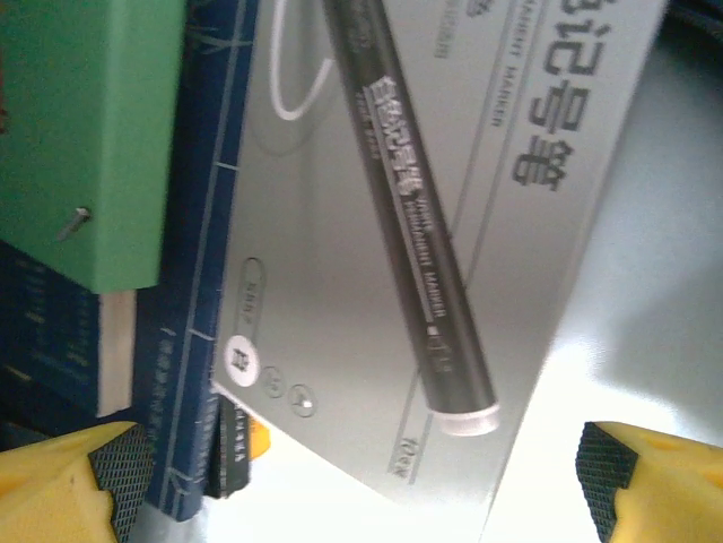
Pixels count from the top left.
Suppose a fan blew on the blue book located at (192, 317) from the side that faces away from the centre of the picture. Which way would it get pushed, left or right?
Answer: right
Sweeping your eyes across from the left edge, would the green book located at (90, 136) be seen before or after the midpoint?
Answer: before
A scan reads the image's pixels row by row starting from the bottom. Which does it reach first, the blue book located at (192, 317) or the green book located at (90, 136)?
Answer: the blue book
If the image were rotated a full 360 degrees, which side would the green book located at (90, 136) be on, right or left?
Answer: left
